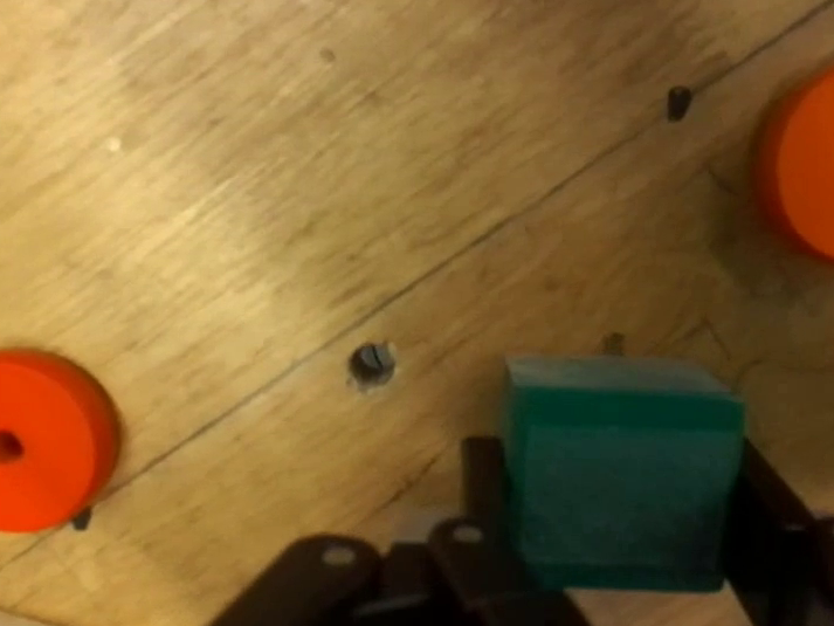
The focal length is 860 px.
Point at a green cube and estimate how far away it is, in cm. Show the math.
Pixel: (624, 428)
Opposite edges: (508, 471), (737, 476)
Apparent size = sqrt((737 - 508)^2 + (476 - 471)^2) = 229 px
Actual size: about 3.9 cm
Distance = focal length * actual size / apparent size = 860 * 3.9 / 229 = 14.6 cm
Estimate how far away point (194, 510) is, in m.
0.181
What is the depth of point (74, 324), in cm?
17.2
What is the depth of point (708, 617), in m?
0.187
